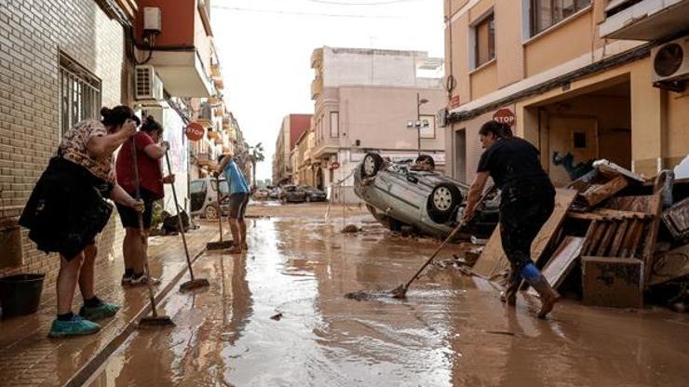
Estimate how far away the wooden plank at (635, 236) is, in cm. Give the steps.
Edge pixels: (637, 219), (630, 257)
Actual size ≈ 40.7 cm
Size in the image = √((637 − 630)² + (257 − 219)²) = 39 px
Focal length ≈ 530 px
Depth = focal length × actual size / size in the image = 530 × 40.7 / 39 = 553.1 cm
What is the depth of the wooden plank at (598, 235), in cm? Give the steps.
Edge pixels: (594, 221), (594, 253)
Actual size ≈ 34.6 cm
Size in the image = 253 − 221 = 32 px
Depth = focal length × actual size / size in the image = 530 × 34.6 / 32 = 573.1 cm
